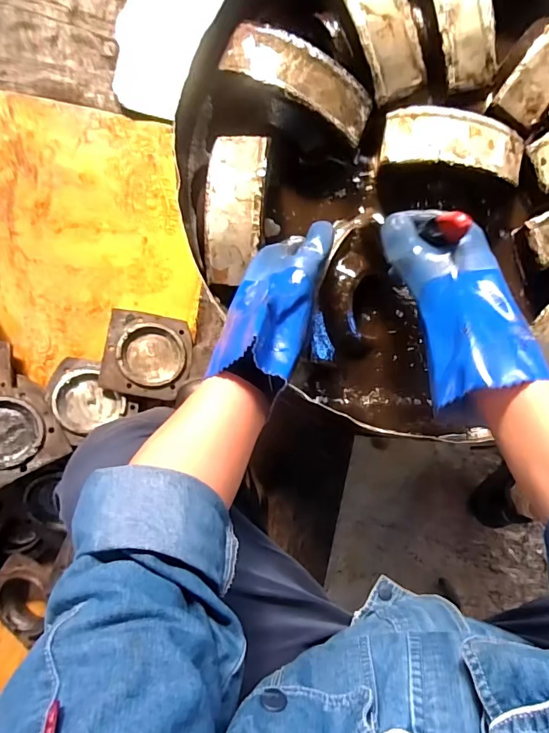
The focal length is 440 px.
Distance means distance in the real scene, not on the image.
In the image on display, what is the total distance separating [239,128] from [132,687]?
55.6 centimetres

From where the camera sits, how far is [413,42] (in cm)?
51.2

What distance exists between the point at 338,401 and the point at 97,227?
65.7cm

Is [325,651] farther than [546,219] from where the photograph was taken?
No

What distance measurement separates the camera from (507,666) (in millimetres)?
204

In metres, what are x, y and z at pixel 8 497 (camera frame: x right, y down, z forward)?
(-0.485, 0.256, 0.850)

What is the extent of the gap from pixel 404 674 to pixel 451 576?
2.149 feet

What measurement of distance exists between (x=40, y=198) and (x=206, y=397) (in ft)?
2.596

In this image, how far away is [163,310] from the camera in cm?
89.7

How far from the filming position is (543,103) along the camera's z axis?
0.504m

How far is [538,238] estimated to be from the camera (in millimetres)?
497

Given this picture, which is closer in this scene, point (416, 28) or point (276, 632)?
point (276, 632)

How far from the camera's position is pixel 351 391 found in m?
0.520

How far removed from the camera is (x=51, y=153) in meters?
0.966

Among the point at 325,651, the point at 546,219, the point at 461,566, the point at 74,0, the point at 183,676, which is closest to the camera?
the point at 183,676

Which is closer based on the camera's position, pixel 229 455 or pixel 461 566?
pixel 229 455

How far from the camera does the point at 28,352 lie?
3.069ft

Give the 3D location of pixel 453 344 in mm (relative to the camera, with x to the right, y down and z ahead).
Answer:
(145, -14, 340)

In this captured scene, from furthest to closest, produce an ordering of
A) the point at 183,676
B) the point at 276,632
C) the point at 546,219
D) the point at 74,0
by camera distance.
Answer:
the point at 74,0, the point at 546,219, the point at 276,632, the point at 183,676

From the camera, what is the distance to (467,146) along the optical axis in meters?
0.494

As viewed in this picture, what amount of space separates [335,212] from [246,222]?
0.431ft

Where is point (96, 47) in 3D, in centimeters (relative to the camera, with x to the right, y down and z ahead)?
(-32.7, -59.6, 98.7)

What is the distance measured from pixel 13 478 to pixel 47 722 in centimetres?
67.1
